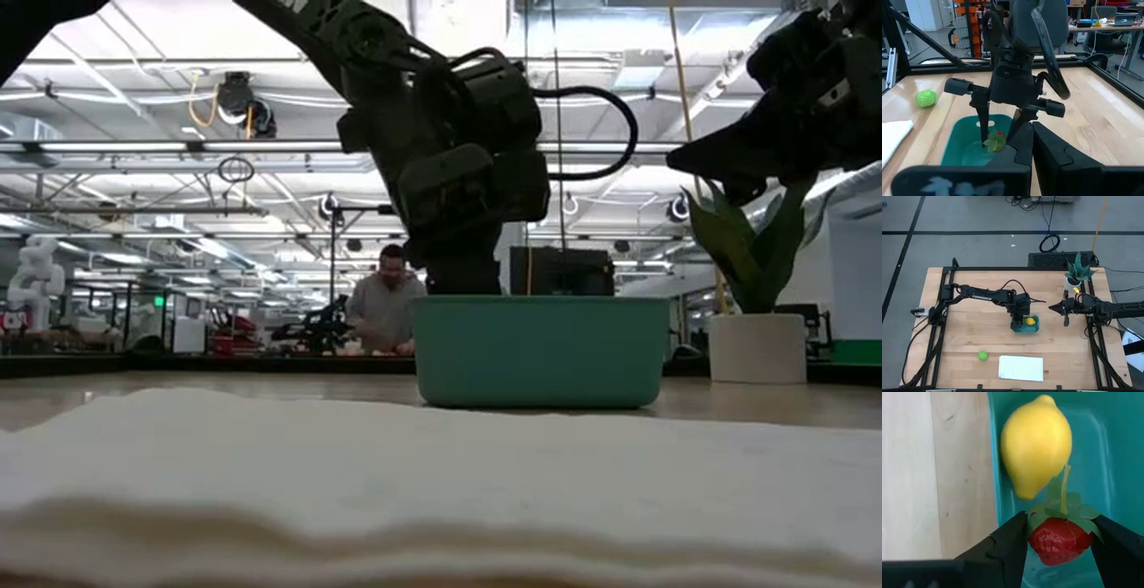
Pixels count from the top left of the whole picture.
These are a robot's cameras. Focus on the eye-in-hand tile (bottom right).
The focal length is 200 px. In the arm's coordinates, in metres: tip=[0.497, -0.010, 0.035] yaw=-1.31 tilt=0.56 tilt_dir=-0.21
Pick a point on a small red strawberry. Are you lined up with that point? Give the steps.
Small red strawberry: at (1058, 545)
Where the gripper would land: (1059, 521)
Gap right in the picture ≈ -0.012 m
Gap up in the picture ≈ -0.008 m
Picture right, in the arm's axes = (cos(yaw), sin(yaw)) = (cos(-1.31), sin(-1.31)) = (0.258, -0.966)
Picture up, in the arm's axes = (-sin(yaw), cos(yaw)) = (0.966, 0.258)
Move = gap right * picture right + gap up * picture up = -0.012 * (0.258, -0.966) + (-0.008) * (0.966, 0.258) = (-0.011, 0.010) m
Goal = tip + move = (0.497, -0.010) + (-0.011, 0.010) = (0.486, 0.000) m
Length of the move = sqrt((-0.011)^2 + 0.010^2) = 0.015 m
Lined up (within 0.02 m)? 0.015 < 0.02, so yes
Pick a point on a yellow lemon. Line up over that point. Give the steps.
Yellow lemon: at (1035, 444)
Where the gripper would land: (1059, 521)
Gap right in the picture ≈ -0.016 m
Gap up in the picture ≈ 0.041 m
Picture right, in the arm's axes = (cos(yaw), sin(yaw)) = (cos(-1.31), sin(-1.31)) = (0.258, -0.966)
Picture up, in the arm's axes = (-sin(yaw), cos(yaw)) = (0.966, 0.258)
Move = gap right * picture right + gap up * picture up = -0.016 * (0.258, -0.966) + 0.041 * (0.966, 0.258) = (0.035, 0.026) m
Goal = tip + move = (0.497, -0.010) + (0.035, 0.026) = (0.532, 0.016) m
Length of the move = sqrt(0.035^2 + 0.026^2) = 0.044 m
Already lined up (within 0.02 m)? 0.044 >= 0.02, so no
